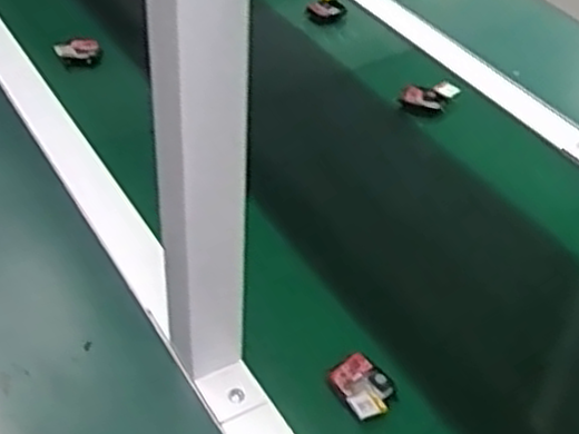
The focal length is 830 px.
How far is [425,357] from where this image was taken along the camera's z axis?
3.348 feet

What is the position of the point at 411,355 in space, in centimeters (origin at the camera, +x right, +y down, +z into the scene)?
(15.0, 17.0, 102.5)

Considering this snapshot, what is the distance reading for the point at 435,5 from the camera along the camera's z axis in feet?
3.71

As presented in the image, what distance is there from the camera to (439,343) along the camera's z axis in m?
1.01

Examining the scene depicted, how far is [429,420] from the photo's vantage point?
22.74 inches

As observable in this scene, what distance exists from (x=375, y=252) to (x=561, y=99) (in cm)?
44.4

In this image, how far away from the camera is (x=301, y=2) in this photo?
3.274ft

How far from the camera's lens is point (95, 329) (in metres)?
0.62

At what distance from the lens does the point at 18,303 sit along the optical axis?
2.132 feet

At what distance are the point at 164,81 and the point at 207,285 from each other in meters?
0.14

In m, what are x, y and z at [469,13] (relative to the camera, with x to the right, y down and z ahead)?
(0.245, -0.277, 1.133)

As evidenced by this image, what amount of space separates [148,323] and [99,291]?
0.183 ft

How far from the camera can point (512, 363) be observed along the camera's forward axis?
0.99 m

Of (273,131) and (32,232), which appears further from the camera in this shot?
(273,131)

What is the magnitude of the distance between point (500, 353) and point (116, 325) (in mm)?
541

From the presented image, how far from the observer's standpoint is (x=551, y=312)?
0.96 metres

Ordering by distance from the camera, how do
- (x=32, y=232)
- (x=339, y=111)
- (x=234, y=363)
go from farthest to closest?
(x=339, y=111) > (x=32, y=232) > (x=234, y=363)

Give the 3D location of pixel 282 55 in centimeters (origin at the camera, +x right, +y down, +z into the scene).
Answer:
(-0.8, -17.0, 87.5)

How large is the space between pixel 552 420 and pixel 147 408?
561 millimetres

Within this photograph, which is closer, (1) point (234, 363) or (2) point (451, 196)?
(1) point (234, 363)

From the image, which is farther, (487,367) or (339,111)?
(487,367)

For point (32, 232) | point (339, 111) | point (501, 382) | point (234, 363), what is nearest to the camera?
point (234, 363)

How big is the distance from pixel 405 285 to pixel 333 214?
0.412ft
